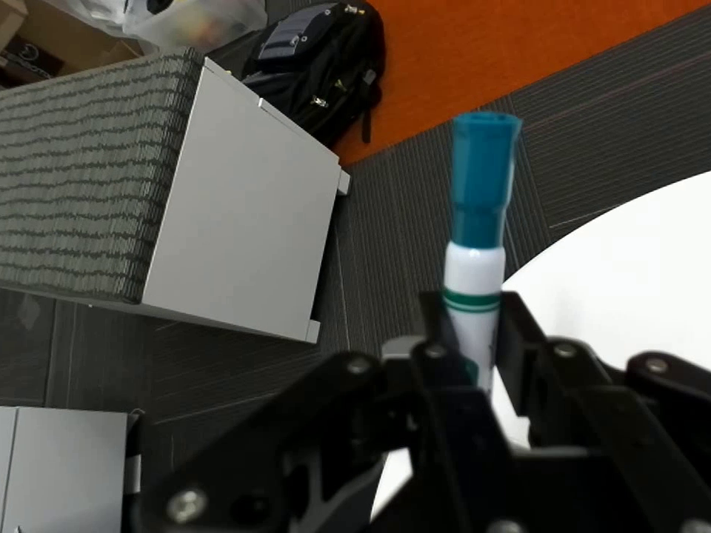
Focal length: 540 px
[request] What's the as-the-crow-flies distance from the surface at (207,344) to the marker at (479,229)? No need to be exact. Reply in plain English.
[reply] The distance of the surface at (207,344) from the marker at (479,229) is about 1.4 m.
